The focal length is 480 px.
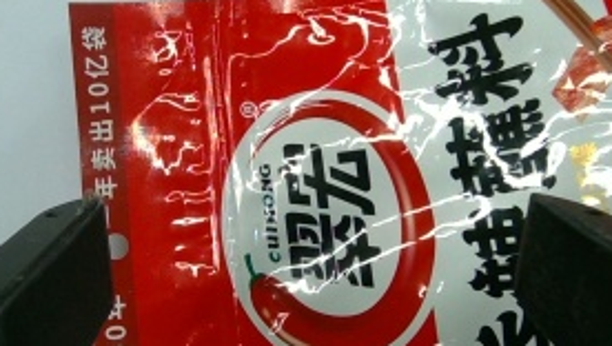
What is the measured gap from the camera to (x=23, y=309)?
6.3 centimetres

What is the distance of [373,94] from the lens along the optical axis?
154 millimetres

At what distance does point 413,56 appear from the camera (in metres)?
0.15

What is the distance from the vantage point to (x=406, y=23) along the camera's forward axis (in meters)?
0.16

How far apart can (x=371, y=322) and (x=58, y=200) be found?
11.5cm

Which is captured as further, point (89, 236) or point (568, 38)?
point (568, 38)

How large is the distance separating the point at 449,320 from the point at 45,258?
109 millimetres

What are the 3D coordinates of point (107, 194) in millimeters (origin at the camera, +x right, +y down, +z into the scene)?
(-62, 7, 146)

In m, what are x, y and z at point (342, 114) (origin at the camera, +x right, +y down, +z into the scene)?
(0.011, -0.018, 0.153)

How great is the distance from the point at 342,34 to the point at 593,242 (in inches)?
4.01

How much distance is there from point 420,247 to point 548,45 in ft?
0.22

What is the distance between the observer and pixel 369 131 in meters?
0.15

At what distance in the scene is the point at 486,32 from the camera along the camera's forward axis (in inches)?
5.96

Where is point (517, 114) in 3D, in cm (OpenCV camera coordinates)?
(6.0, -1.7, 14.5)

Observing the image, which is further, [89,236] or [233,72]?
[233,72]

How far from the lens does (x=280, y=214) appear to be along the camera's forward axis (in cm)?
14.8

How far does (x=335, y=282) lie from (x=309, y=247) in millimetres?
13

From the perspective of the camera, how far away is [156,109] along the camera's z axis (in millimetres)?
152

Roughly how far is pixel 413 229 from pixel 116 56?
0.11 meters

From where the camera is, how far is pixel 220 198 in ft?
0.49
